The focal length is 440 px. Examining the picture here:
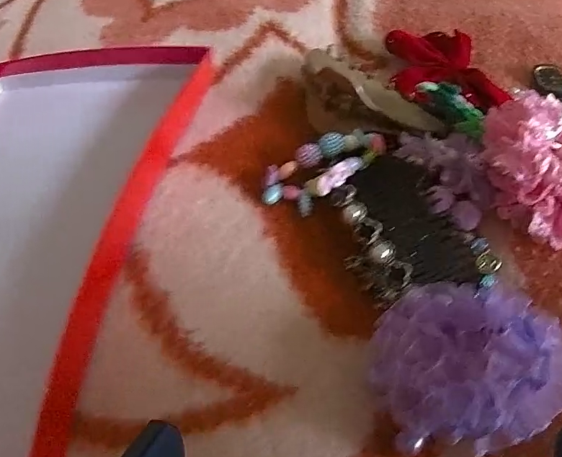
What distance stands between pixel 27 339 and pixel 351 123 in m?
0.213

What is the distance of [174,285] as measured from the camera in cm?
20.1

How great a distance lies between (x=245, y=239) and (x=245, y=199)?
1.02 inches

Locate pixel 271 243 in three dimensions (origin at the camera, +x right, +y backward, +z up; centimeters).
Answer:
(-0.5, -21.7, -0.7)

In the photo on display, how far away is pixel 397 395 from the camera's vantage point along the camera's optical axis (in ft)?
0.489

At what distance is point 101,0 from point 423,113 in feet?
1.083

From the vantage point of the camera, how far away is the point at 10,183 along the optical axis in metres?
0.246

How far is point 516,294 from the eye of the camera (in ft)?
0.603

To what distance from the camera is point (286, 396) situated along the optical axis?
6.58 inches

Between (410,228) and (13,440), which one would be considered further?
(410,228)

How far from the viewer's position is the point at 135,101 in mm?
283

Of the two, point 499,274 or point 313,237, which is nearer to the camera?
point 499,274

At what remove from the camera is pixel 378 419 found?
162 millimetres

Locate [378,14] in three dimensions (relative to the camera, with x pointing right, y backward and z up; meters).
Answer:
(0.078, -0.364, 0.196)

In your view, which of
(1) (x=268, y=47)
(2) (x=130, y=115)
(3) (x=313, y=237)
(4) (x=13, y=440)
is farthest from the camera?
(1) (x=268, y=47)

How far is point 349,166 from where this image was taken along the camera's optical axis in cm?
22.2

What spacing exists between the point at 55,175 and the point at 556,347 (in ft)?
0.893

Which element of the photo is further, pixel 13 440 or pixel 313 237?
pixel 313 237

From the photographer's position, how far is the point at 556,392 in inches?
4.78

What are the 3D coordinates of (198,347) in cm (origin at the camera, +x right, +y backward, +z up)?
(-3.6, -18.1, -4.9)

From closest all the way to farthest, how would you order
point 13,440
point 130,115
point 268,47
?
point 13,440, point 130,115, point 268,47

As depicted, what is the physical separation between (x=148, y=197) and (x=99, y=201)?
29mm

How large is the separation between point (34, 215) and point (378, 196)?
0.190m
